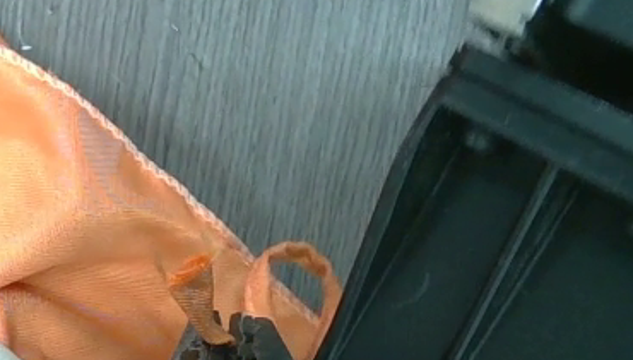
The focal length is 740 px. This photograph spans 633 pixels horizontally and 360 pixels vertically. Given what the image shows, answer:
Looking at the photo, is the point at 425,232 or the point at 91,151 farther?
the point at 91,151

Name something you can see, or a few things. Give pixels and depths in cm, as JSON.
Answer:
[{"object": "orange ruffle", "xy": [38, 201], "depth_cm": 15.5}]

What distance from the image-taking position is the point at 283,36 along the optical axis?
23.2 cm

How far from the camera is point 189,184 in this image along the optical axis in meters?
0.236

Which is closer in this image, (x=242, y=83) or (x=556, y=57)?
(x=556, y=57)

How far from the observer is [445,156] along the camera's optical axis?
133 mm

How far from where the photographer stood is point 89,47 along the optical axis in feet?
0.775

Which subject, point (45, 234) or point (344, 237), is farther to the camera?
point (344, 237)

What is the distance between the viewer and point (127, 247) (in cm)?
16.0

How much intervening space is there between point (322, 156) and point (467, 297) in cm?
10.7

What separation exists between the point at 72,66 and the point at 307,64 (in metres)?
0.076

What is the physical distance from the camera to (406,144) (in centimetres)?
12.8

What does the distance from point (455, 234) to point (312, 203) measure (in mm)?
103

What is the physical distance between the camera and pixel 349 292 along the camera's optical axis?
14.0cm

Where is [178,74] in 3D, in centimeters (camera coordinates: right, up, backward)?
(-4.4, 3.3, -23.5)

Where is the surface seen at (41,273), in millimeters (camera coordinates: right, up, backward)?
(-60, -20, -154)

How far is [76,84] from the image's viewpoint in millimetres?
237

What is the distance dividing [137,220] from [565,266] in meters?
0.087
